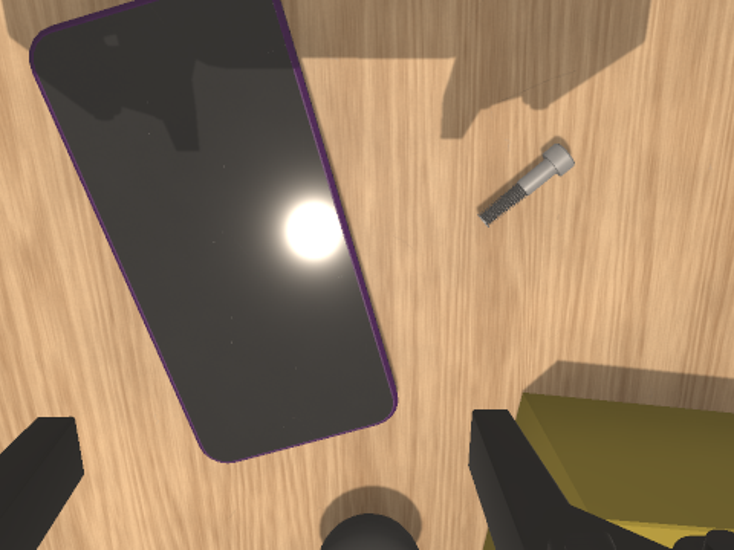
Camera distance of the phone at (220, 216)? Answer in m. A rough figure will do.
0.19 m.
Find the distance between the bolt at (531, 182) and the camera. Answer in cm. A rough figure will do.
19 cm.
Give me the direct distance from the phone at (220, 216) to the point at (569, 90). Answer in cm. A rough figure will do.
12 cm.
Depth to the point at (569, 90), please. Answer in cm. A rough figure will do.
19 cm.
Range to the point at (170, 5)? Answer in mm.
170 mm.
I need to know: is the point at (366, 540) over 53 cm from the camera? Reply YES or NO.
NO.
